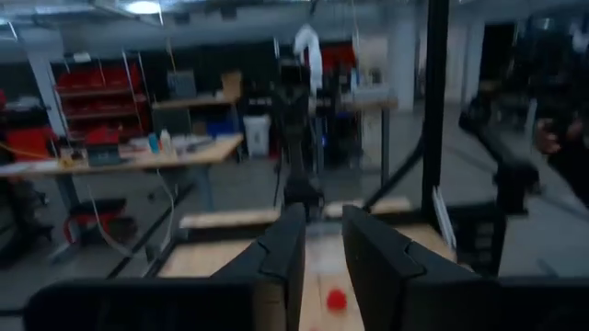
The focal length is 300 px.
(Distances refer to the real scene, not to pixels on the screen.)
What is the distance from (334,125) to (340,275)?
3.024 m

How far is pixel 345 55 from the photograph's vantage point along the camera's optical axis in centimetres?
379.9

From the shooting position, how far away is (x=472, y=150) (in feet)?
13.355

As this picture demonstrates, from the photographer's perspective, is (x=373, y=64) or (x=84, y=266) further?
(x=373, y=64)

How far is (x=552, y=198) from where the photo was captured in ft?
8.835

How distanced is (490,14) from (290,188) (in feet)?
17.343

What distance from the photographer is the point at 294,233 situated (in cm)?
8.1

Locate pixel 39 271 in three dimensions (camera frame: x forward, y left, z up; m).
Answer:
(2.263, 1.977, -0.795)

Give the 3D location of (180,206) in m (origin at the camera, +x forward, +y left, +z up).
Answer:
(3.210, 1.251, -0.412)

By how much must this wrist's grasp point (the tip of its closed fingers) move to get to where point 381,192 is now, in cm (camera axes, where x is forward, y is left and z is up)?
(68.7, -21.7, -4.6)

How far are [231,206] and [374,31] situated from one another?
3523 mm

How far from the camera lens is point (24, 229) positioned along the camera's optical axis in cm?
256.3

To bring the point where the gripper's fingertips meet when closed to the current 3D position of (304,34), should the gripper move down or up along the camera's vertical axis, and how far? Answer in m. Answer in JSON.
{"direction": "up", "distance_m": 1.071}

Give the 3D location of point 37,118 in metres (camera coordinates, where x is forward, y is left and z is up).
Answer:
(2.675, 2.355, 0.456)

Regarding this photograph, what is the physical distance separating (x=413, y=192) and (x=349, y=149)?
1039 millimetres

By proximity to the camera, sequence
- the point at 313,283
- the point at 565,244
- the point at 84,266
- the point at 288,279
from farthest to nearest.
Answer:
the point at 84,266
the point at 565,244
the point at 313,283
the point at 288,279

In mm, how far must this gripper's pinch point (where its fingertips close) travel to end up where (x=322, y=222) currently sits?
746

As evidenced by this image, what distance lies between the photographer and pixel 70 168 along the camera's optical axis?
202.5 centimetres

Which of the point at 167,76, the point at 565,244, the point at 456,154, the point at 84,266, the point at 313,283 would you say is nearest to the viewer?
the point at 313,283

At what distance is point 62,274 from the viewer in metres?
2.203

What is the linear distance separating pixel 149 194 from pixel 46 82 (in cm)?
241.1

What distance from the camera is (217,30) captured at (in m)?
4.369

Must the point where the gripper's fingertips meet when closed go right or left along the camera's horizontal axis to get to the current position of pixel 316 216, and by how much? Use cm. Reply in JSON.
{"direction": "right", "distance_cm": 4.6}

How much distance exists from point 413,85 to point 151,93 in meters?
4.181

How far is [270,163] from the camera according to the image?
14.799 feet

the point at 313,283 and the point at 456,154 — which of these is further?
the point at 456,154

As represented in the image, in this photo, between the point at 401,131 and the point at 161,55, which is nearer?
the point at 161,55
